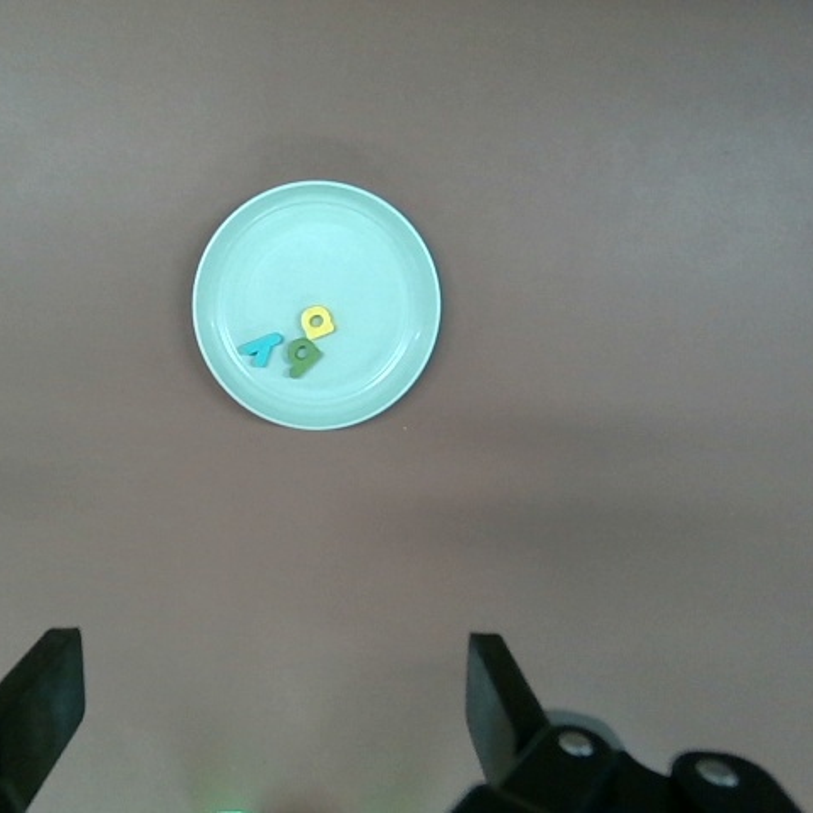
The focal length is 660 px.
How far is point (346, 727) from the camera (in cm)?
63.9
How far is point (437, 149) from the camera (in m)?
0.52
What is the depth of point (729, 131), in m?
0.52
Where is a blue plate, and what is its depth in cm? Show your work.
Pixel: (307, 244)
Edges: (316, 182), (316, 429)
Size in the image = 429 − 182 = 247 px
Physical size ≈ 19.8 cm
Distance from the camera = focal length × physical size / size in the image = 660 × 19.8 / 247 = 52.9 cm
